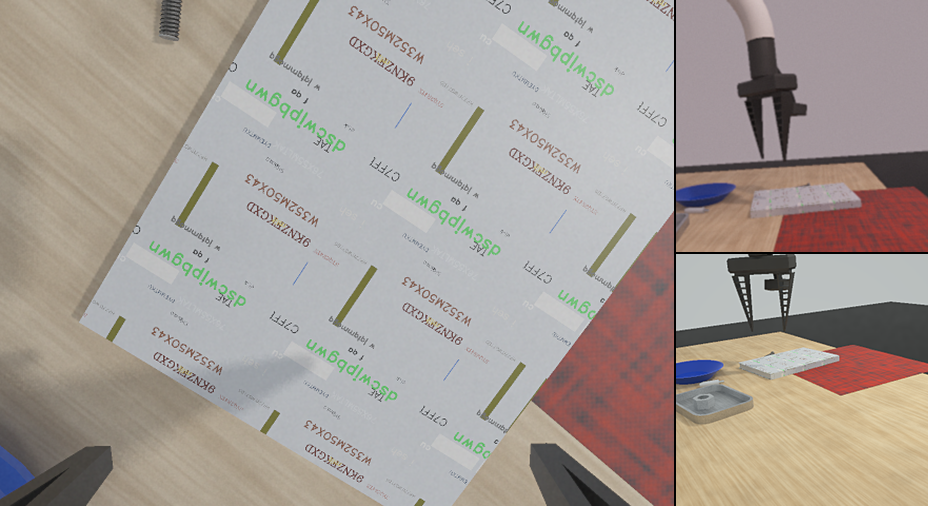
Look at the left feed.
Query: Could you figure out which of the surface at [62, 446] and the book at pixel [424, 213] is farther away?
A. the book at pixel [424, 213]
B. the surface at [62, 446]
Result: B
Query: How much depth separates the surface at [430, 11] from the surface at [604, 364]?
A. 20.2 centimeters
B. 10.3 centimeters
C. 5.2 centimeters
D. 2.7 centimeters
Result: D
Query: Are the camera and the surface at [263, 193] separated by more than 12 centimeters?
A. No
B. Yes
Result: B
Query: Need depth of the surface at [386, 434] from the camera.
A. 8.9 centimeters
B. 32.3 centimeters
C. 4.6 centimeters
D. 16.9 centimeters
Result: D
Query: If I drew a straight line from the surface at [62, 446] to the book at pixel [424, 213], how long would it be?
A. 15.4 centimeters
B. 8.9 centimeters
Result: A
